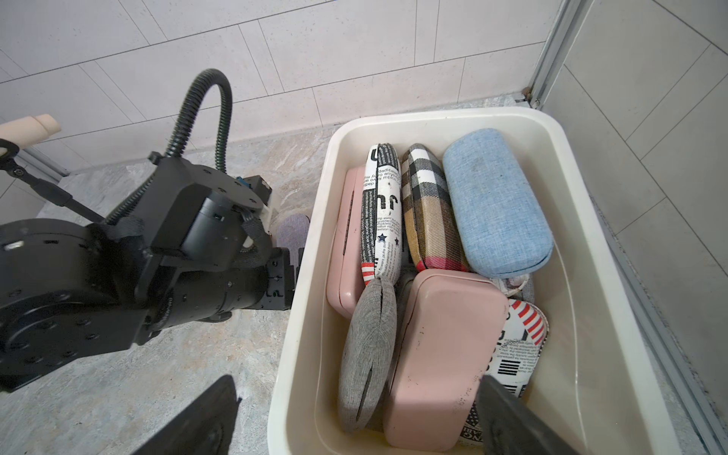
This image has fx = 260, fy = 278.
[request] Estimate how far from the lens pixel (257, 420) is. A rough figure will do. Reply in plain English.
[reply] The range from the camera to pixel (257, 420) is 0.33 meters.
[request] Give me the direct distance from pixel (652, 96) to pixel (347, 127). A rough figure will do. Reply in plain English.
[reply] Going straight from pixel (652, 96) to pixel (347, 127) covers 0.38 meters.
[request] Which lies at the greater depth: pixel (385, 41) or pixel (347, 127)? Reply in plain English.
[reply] As for pixel (385, 41) and pixel (347, 127), the farther away is pixel (385, 41).
